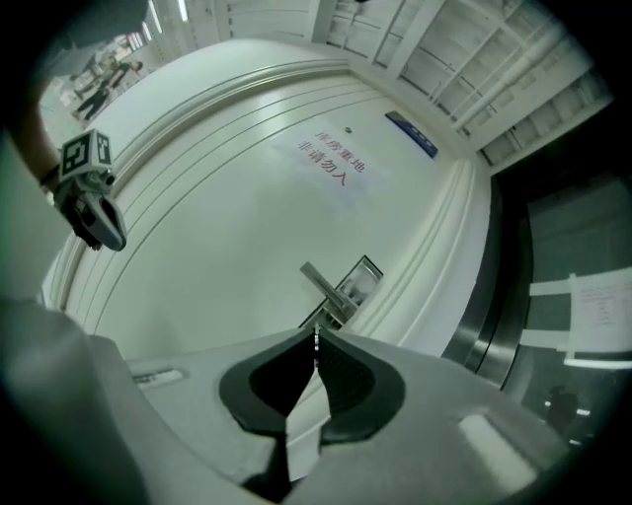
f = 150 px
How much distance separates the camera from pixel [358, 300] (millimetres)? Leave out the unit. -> 325
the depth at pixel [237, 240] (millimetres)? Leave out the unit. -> 314
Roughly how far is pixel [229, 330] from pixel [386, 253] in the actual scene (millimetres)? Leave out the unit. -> 415
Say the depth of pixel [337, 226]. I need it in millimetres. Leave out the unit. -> 356
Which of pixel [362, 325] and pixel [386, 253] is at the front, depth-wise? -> pixel [362, 325]
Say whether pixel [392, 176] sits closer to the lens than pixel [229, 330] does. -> no
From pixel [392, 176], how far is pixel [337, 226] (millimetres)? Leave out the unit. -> 272
